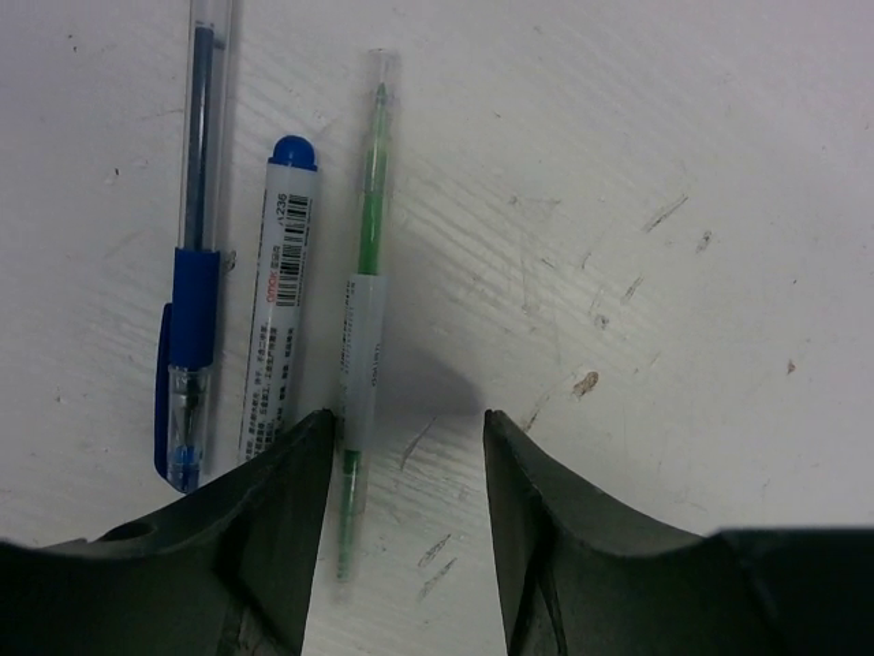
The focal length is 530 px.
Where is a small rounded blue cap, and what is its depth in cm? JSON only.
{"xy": [292, 151], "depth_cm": 12.3}
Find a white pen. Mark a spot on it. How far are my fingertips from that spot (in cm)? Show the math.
Where the fingertips would meet: at (416, 420), depth ≈ 14.8 cm
White pen: at (273, 328), depth ≈ 13.1 cm
Ahead = object depth - fingertip depth = 13.1 - 14.8 = -1.7 cm
Right of the fingertips ≈ -3.4 cm
Down from the fingertips ≈ -2.5 cm
Distance = √(ahead² + right² + down²) = √((-1.7)² + (-3.4)² + (-2.5)²) = 4.5 cm
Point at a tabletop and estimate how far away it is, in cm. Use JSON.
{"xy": [656, 205], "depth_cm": 14.9}
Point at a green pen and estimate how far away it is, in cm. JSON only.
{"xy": [363, 233], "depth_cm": 13.9}
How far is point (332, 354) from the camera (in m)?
0.146
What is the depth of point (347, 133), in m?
0.132
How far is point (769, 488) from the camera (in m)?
0.181
